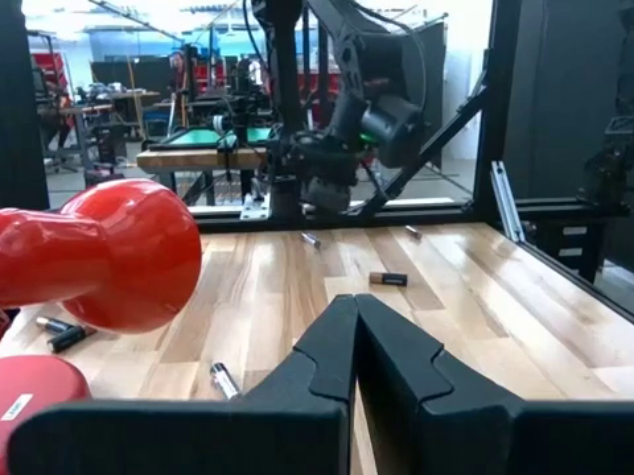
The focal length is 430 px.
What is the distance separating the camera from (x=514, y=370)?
38.6 centimetres

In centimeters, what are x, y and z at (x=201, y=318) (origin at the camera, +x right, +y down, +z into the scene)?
(-13.1, 9.2, 48.4)

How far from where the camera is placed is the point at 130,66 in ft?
13.23

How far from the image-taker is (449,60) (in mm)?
3566

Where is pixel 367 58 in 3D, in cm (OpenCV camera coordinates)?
(6.0, -21.1, 50.5)

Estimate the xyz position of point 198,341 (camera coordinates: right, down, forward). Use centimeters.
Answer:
(-12.3, 10.8, 44.3)

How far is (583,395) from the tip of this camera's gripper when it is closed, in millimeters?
342

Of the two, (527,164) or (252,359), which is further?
(527,164)

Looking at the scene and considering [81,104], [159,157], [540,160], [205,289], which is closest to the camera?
[205,289]

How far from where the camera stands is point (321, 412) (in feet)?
0.11

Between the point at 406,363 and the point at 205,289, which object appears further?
the point at 205,289

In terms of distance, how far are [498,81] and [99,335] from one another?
655mm

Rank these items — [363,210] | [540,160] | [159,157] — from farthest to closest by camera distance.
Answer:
1. [540,160]
2. [159,157]
3. [363,210]

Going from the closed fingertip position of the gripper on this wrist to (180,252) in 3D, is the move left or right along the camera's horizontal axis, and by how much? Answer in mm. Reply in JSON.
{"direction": "left", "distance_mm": 112}

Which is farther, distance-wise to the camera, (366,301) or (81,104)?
(81,104)

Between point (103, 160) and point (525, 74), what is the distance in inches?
142.63

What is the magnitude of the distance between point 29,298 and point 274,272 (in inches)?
14.76

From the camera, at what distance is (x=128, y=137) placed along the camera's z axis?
4.11 m

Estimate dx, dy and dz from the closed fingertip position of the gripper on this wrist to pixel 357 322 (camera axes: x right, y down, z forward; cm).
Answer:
(-0.3, -0.3, -2.2)

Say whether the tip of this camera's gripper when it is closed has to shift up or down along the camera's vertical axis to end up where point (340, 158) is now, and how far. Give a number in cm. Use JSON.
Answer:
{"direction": "up", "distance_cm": 12.7}

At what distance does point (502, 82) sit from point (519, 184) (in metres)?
1.44

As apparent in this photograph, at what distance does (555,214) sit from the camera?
2.444ft

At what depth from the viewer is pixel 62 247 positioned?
25.1 centimetres

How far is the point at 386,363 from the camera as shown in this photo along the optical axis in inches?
2.96

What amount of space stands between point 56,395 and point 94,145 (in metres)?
4.32

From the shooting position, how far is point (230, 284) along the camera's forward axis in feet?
1.86

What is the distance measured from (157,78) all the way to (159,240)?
432.9 cm
